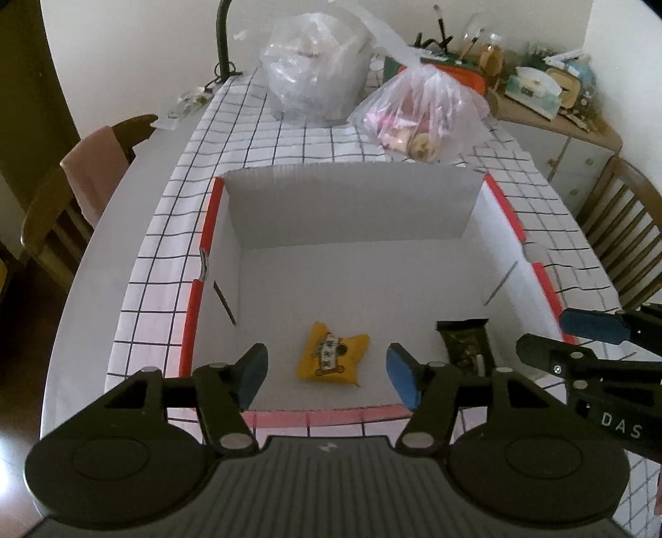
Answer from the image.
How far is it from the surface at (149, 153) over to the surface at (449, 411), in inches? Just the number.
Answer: 24.9
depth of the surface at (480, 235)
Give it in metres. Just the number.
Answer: 0.314
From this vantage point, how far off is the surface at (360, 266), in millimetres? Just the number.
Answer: 342
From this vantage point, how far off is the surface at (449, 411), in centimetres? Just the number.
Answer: 7.0
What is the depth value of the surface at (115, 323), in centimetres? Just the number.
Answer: 29.4
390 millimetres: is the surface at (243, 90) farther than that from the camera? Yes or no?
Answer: yes
